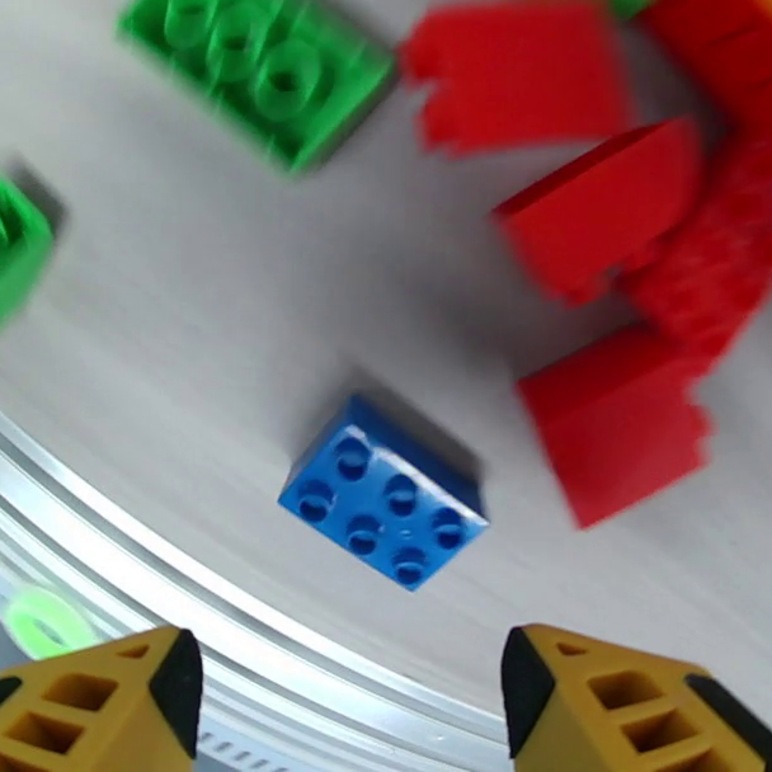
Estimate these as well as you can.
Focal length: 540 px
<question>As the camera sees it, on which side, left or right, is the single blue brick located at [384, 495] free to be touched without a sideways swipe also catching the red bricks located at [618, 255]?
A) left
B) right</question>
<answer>A</answer>
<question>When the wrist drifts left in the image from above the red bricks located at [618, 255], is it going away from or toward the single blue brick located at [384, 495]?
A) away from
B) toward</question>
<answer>B</answer>
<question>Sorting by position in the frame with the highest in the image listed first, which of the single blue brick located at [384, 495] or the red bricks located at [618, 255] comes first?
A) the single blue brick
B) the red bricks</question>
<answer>B</answer>
